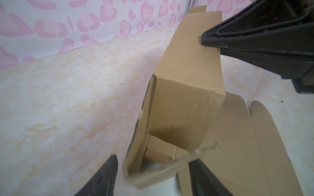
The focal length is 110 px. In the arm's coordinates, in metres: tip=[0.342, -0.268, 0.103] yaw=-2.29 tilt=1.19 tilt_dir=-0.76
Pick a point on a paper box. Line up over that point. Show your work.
Paper box: at (183, 104)
Going straight down, the gripper lands at: (146, 179)
Gap right in the image ≈ 0.019 m
Gap up in the image ≈ 0.024 m
Image right, in the arm's axes = (cos(yaw), sin(yaw)) = (cos(-2.29), sin(-2.29)) = (-0.659, -0.752)
Image up, in the arm's axes = (-sin(yaw), cos(yaw)) = (0.752, -0.659)
Move = gap right · image right + gap up · image up = 0.019 · (-0.659, -0.752) + 0.024 · (0.752, -0.659) = (0.006, -0.030) m
New position = tip + move = (0.342, -0.268) + (0.006, -0.030) = (0.348, -0.298) m
Distance to move = √(0.006² + (-0.030)²) = 0.031 m
Lined up already (within 0.02 m)? 0.031 ≥ 0.02, so no
